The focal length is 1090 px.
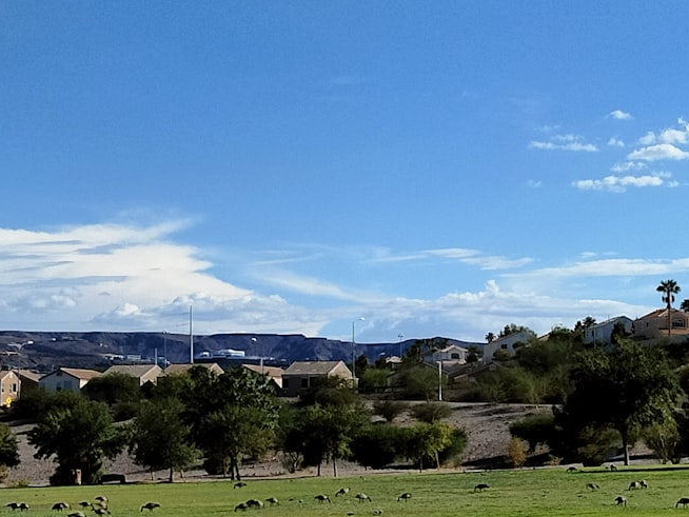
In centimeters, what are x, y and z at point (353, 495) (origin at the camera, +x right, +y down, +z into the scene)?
(49, 1321, 6117)

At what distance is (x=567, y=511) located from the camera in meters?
45.5

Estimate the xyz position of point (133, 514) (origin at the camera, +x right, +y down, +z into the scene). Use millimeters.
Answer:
(-10070, 12205, 52089)

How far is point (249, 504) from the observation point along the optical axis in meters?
52.4

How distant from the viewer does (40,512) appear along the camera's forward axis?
179 feet

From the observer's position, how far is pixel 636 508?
4604cm

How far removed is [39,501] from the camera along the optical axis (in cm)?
6521

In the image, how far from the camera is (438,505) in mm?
51085

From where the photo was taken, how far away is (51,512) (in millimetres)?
54392

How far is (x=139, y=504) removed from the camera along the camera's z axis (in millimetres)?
60393

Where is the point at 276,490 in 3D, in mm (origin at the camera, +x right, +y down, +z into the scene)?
(-4406, 15002, 70925)

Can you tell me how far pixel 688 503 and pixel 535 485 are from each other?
17489 millimetres

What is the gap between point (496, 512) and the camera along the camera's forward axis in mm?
45774
